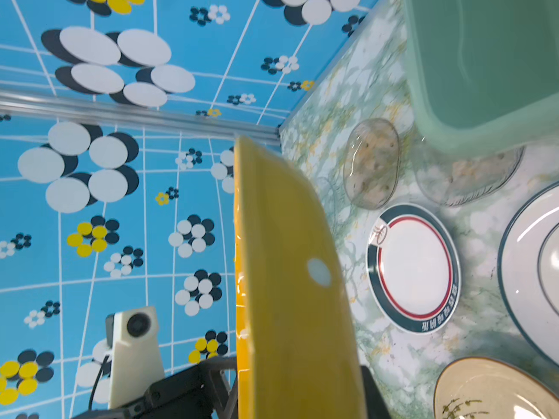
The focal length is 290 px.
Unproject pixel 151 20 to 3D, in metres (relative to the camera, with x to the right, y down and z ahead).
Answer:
(-0.220, -0.308, 0.543)

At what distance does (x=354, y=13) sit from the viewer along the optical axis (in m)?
0.536

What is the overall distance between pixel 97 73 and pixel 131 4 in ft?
0.663

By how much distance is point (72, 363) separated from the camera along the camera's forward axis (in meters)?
0.644

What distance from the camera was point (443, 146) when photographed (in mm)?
166

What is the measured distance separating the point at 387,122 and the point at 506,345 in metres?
0.320

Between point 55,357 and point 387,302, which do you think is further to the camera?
point 55,357

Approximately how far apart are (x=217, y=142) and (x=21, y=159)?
16.56 inches

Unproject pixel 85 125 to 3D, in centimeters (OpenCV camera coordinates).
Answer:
(-45.4, -18.6, 74.5)

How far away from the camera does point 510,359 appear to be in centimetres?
28.2

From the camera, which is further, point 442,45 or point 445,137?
point 442,45

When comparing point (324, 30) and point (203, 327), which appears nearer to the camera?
point (324, 30)

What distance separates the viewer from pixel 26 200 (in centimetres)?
67.3

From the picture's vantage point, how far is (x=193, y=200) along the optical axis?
0.797m

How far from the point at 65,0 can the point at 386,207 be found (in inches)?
23.55

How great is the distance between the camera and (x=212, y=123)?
2.731ft

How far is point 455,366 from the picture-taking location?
1.034 feet

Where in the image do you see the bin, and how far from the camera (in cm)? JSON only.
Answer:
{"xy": [551, 58], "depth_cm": 24.3}
